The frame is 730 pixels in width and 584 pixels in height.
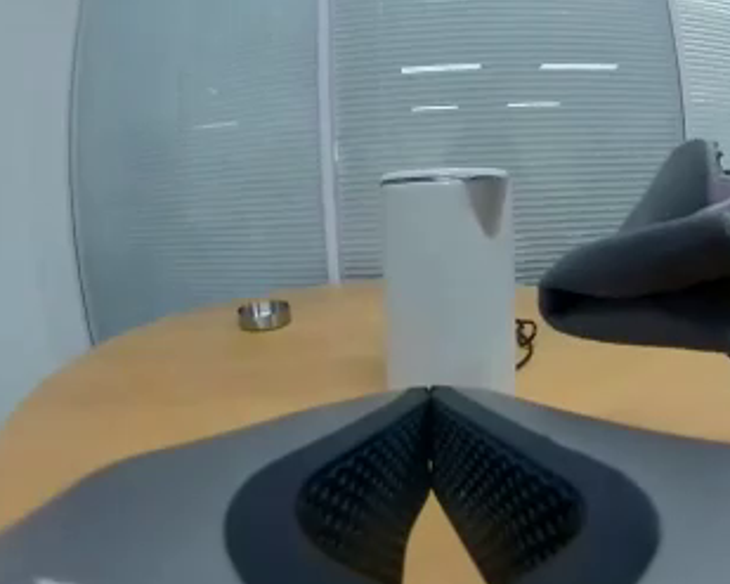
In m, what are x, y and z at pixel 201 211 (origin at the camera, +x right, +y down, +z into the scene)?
(-0.520, -0.236, 1.091)

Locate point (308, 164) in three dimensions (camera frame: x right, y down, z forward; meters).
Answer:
(-0.172, -0.360, 0.987)

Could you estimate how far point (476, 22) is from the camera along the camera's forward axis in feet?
2.560

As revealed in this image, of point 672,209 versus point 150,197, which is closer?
point 672,209

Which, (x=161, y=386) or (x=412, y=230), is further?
(x=161, y=386)

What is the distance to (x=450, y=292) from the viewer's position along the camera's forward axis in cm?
30.0

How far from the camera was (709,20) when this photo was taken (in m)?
0.585

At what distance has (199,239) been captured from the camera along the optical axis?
1117 millimetres

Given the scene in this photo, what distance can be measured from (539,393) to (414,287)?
218 millimetres

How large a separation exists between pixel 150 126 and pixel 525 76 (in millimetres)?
1204

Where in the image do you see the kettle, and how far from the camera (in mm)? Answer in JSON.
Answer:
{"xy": [445, 282], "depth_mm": 298}

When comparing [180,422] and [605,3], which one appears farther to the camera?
[605,3]

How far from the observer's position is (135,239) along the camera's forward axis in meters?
1.171

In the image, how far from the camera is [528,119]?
2.717ft

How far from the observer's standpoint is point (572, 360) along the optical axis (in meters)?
0.446

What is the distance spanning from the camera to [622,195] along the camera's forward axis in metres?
0.823

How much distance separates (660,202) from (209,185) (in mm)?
1152

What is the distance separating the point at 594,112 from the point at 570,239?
383 mm
